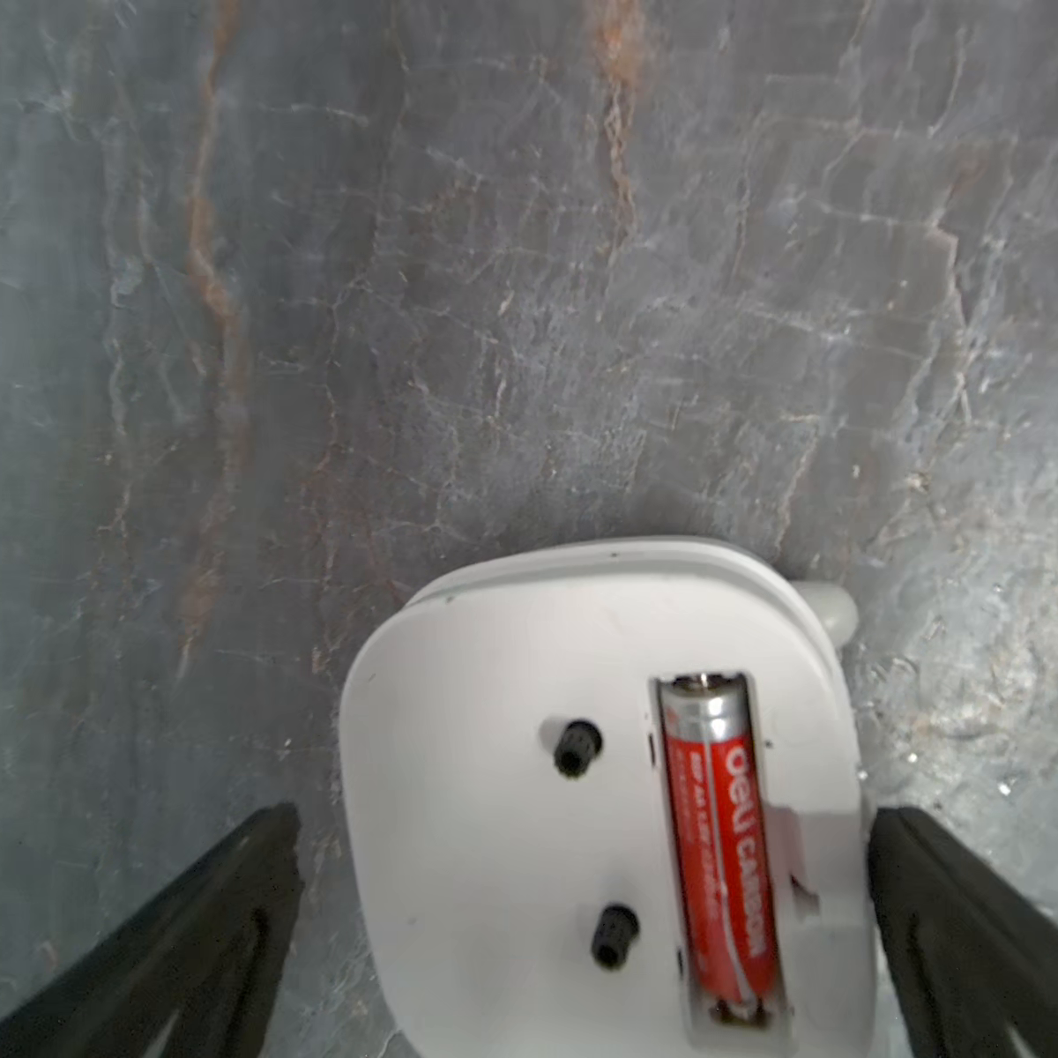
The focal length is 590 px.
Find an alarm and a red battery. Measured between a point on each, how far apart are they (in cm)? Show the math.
Alarm: at (542, 760), depth ~ 10.0 cm
Red battery: at (724, 845), depth ~ 9.3 cm
Gap in the image plane ~ 3.1 cm
Depth gap = 10.0 - 9.3 = 0.7 cm
Straight-line distance = sqrt(gap in the image plane**2 + depth gap**2) = sqrt(3.1**2 + 0.7**2) = 3.2 cm
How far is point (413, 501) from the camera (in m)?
0.142
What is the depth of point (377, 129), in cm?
13.6
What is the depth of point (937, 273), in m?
0.111
